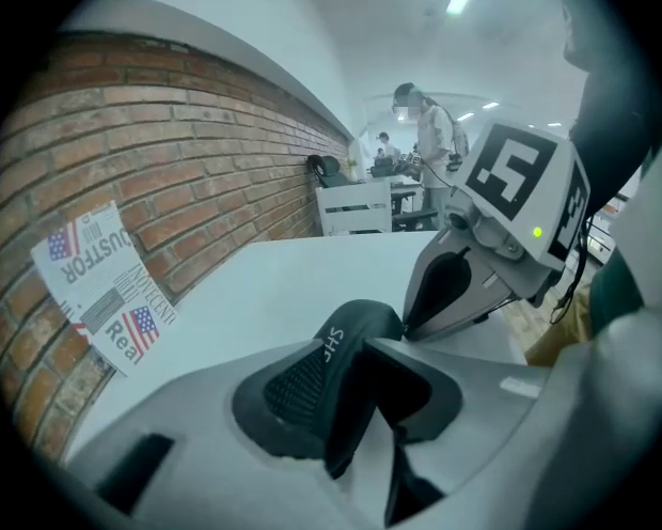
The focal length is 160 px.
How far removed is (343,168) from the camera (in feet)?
5.929

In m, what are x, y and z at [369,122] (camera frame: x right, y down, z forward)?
(0.789, -3.010, 2.661)

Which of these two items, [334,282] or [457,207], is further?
[334,282]

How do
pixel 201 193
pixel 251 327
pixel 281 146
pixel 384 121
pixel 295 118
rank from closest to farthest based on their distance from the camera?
pixel 251 327 < pixel 201 193 < pixel 281 146 < pixel 295 118 < pixel 384 121

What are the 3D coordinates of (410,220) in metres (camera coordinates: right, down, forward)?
(0.431, -0.242, 0.800)

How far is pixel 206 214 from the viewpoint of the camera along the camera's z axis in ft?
1.244

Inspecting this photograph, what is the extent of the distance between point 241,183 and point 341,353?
0.609 metres

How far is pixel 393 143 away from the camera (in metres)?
2.753

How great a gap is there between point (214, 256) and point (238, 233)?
0.121m

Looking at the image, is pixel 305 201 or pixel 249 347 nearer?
pixel 249 347

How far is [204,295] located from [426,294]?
1.368ft

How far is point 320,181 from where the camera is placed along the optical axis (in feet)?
2.959

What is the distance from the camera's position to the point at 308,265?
0.344m

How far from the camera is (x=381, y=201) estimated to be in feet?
2.339

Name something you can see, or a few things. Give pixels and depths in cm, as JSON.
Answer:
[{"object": "case", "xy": [360, 318], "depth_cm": 12.3}]

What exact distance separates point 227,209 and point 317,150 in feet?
3.317

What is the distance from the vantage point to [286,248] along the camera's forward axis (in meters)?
0.439

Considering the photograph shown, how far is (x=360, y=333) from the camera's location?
11.5cm
